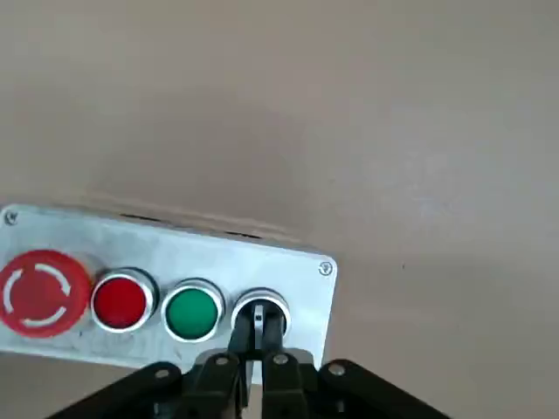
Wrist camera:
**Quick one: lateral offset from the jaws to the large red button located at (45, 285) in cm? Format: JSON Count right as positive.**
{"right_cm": -9.3}

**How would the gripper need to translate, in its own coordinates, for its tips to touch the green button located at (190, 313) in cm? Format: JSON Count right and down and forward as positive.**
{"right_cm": -3.3, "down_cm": -0.7, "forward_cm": 0.1}

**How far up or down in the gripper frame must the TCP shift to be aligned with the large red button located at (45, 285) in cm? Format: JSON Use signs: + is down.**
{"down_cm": -2.3}

